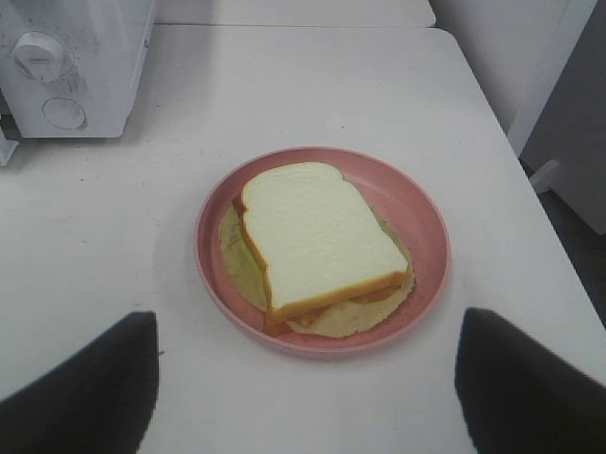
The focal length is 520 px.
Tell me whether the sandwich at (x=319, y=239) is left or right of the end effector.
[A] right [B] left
[A] right
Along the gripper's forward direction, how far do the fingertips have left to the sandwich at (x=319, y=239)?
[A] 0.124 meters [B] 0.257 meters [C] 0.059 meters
[B] 0.257 meters
